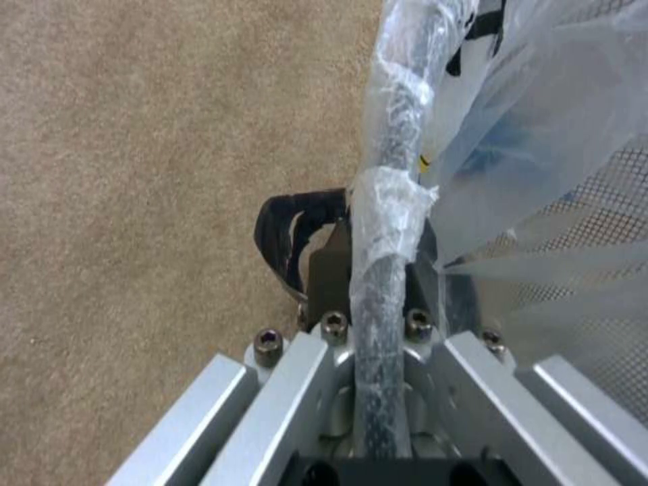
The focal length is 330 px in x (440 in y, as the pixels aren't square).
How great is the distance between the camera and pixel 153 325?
0.314 meters

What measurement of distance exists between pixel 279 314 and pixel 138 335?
136 mm

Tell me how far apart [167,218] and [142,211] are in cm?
2.4

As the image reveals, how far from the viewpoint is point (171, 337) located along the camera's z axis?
316 mm

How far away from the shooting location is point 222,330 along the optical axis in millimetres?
333

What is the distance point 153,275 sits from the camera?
1.055ft

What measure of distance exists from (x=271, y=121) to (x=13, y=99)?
25.7 cm

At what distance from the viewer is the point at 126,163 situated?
33.4 cm

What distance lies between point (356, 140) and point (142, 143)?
242mm

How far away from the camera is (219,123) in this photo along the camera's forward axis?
36.8cm

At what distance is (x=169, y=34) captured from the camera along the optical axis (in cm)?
38.0

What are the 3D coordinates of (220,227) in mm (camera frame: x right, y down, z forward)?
(-109, -14, 347)

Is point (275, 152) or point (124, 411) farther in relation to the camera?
point (275, 152)

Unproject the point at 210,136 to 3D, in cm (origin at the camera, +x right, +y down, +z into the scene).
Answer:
(-12.6, -9.1, 36.3)

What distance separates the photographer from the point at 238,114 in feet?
1.232

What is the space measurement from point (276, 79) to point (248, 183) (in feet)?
0.353

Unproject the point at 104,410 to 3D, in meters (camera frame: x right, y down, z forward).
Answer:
(-0.196, 0.111, 0.291)

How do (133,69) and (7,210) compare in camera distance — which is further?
(133,69)

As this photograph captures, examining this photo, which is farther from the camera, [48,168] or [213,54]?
[213,54]

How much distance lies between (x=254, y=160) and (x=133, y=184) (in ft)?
0.408

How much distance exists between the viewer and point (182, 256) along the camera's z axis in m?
0.332
